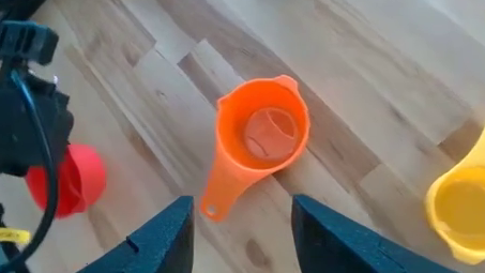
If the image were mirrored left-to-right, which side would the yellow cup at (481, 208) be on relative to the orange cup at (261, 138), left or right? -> left
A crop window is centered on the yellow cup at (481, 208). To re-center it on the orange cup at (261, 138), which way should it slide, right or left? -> left
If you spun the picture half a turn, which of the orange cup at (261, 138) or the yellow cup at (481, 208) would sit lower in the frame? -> the orange cup
